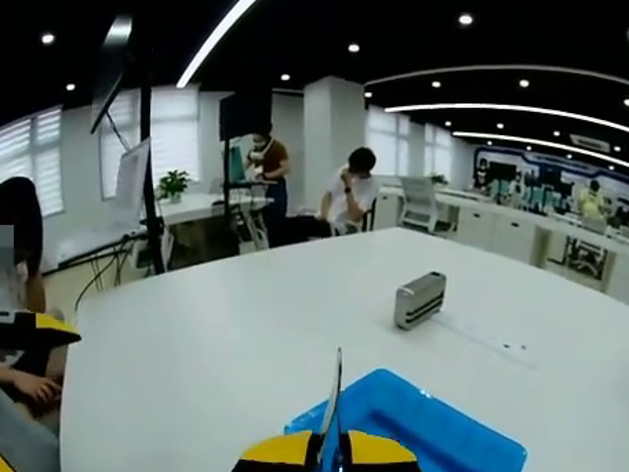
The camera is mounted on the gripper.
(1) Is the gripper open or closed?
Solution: Closed on a thin object
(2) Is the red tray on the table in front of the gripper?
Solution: The tray in front of the gripper is blue, not red.
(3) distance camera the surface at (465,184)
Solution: About 601.4 cm.
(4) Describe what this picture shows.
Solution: A gripper with yellow fingertips holds a thin, pointed object over a blue tray on a white table, with a small grey box further back and people in an office behind.
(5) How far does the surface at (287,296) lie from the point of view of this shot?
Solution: About 54.4 cm.
